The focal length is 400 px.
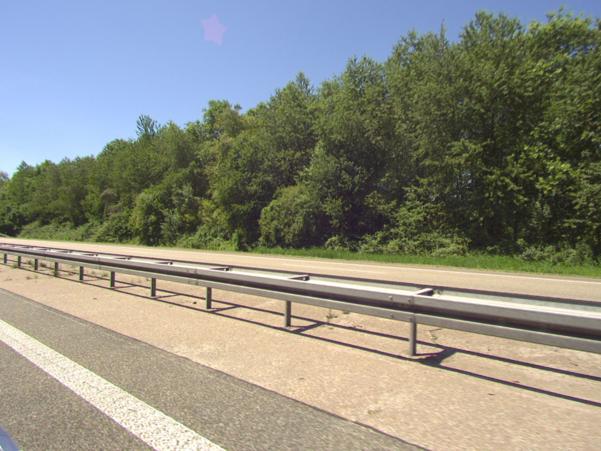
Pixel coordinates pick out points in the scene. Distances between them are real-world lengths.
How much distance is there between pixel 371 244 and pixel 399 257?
4.71 metres

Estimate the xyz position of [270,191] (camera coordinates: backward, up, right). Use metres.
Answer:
(-37.90, 3.20, -2.88)

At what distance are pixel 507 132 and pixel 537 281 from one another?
16.1 m

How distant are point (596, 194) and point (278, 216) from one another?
72.7 ft

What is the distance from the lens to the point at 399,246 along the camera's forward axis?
94.7ft

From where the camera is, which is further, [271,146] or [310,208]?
[271,146]

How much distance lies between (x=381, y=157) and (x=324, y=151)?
658 cm

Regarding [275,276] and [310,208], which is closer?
[275,276]

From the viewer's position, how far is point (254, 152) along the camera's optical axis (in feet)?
124

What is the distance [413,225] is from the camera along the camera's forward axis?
29001mm

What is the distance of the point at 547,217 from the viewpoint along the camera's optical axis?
77.1 feet

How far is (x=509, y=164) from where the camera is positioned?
2533 centimetres

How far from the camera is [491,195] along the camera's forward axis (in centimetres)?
2420

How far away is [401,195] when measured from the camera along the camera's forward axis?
32074mm

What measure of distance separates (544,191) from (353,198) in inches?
509

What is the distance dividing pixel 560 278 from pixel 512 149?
1129 cm

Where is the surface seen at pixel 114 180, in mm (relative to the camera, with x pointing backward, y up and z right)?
(-61491, 6826, -28935)

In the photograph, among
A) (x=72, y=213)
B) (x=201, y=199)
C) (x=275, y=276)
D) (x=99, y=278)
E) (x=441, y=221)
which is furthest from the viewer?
(x=72, y=213)

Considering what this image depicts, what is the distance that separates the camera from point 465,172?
25279mm

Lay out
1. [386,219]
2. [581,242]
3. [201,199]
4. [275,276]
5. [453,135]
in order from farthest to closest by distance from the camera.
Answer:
[201,199], [386,219], [453,135], [581,242], [275,276]

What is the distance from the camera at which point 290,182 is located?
40546 millimetres

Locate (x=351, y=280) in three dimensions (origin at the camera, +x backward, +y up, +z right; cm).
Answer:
(-1316, -175, 171)

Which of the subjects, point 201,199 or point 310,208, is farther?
point 201,199
